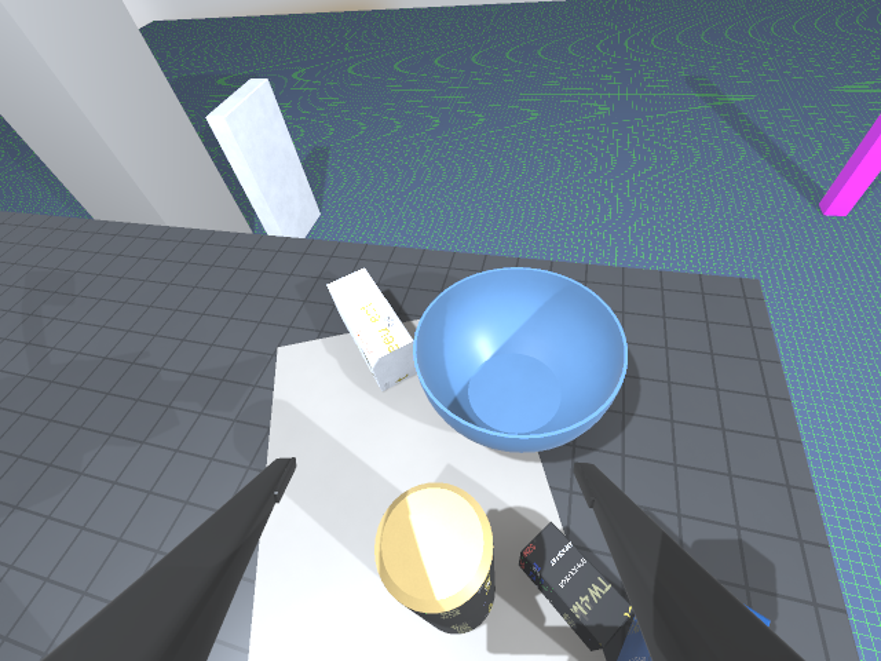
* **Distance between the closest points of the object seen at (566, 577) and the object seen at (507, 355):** 4.4 cm
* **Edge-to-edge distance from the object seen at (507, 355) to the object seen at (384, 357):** 1.2 cm
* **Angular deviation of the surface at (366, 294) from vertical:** 90°
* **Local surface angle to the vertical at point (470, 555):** 90°
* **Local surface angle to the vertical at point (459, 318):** 21°
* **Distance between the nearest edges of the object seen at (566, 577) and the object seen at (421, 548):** 1.9 cm
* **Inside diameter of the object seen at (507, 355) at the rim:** 15.2 cm
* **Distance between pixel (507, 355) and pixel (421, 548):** 23.7 cm
